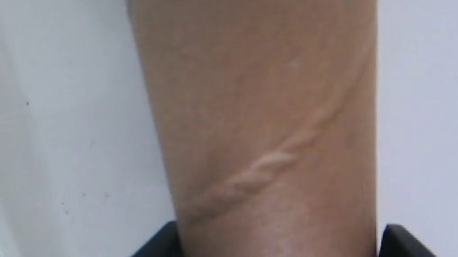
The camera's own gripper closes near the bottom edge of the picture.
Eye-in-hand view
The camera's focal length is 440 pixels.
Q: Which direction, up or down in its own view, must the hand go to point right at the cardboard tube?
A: Up.
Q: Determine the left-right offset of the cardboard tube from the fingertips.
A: Left: 0.5 cm.
